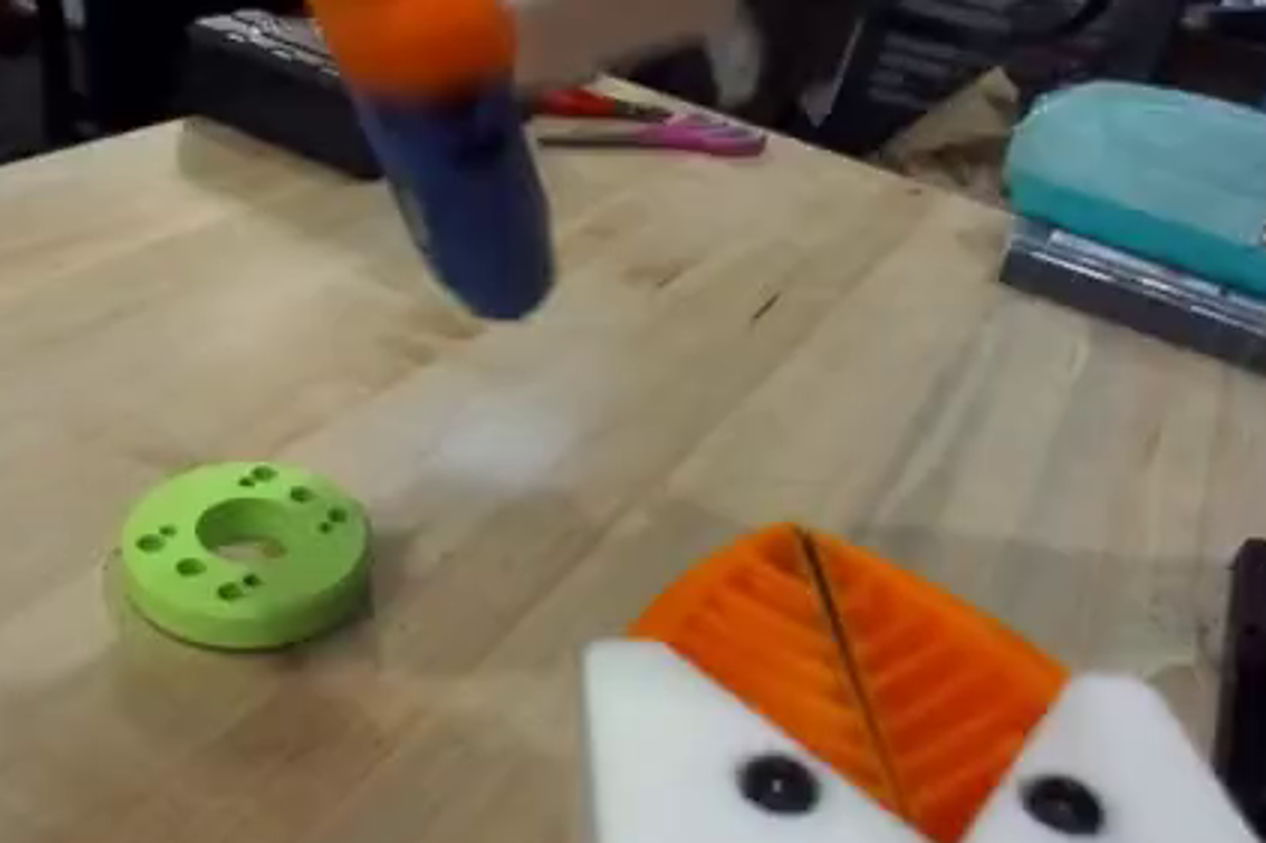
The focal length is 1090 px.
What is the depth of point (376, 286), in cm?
60.9
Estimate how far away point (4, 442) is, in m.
0.448
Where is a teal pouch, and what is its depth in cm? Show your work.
Location: (1225, 193)
Endpoints: (1176, 267), (1230, 107)
Span in pixels = √((1230 - 1176)² + (267 - 107)²) = 169 px
Physical span ≈ 11.4 cm
Distance from the camera = focal length × physical span / span in pixels = 1090 × 11.4 / 169 = 73.5 cm
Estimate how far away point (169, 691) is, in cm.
35.9
